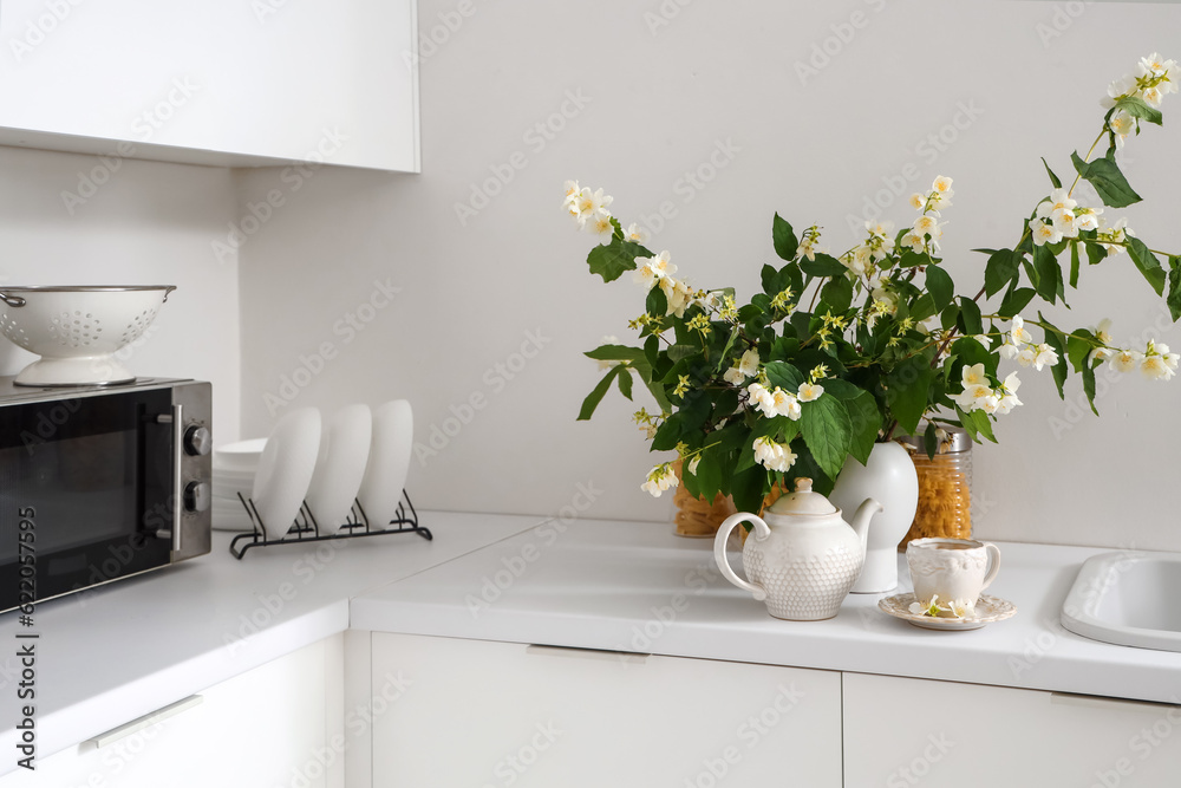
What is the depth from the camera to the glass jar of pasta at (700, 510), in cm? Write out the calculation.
Edge pixels: (680, 458), (680, 536)
Physical size parallel to the image plane ≈ 11.3 cm
Size in pixels = 536 − 458 = 78 px
Focal length ≈ 1050 px
Depth = focal length × physical size ÷ size in pixels = 1050 × 11.3 ÷ 78 = 152.1 cm
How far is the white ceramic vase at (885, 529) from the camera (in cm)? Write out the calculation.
Edge pixels: (851, 455), (883, 592)
Physical size parallel to the image plane ≈ 16.3 cm
Size in pixels = √((883 − 851)² + (592 − 455)²) = 141 px
Depth = focal length × physical size ÷ size in pixels = 1050 × 16.3 ÷ 141 = 121.4 cm
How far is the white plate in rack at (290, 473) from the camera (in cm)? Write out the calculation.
Edge pixels: (308, 407), (267, 540)
Physical size parallel to the image plane ≈ 18.8 cm
Size in pixels = √((308 − 267)² + (540 − 407)²) = 139 px
Depth = focal length × physical size ÷ size in pixels = 1050 × 18.8 ÷ 139 = 142.0 cm
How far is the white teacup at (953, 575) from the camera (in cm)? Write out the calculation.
Edge pixels: (908, 564), (1000, 564)
Physical size parallel to the image plane ≈ 9.4 cm
Size in pixels = 1000 − 908 = 92 px
Depth = focal length × physical size ÷ size in pixels = 1050 × 9.4 ÷ 92 = 107.3 cm
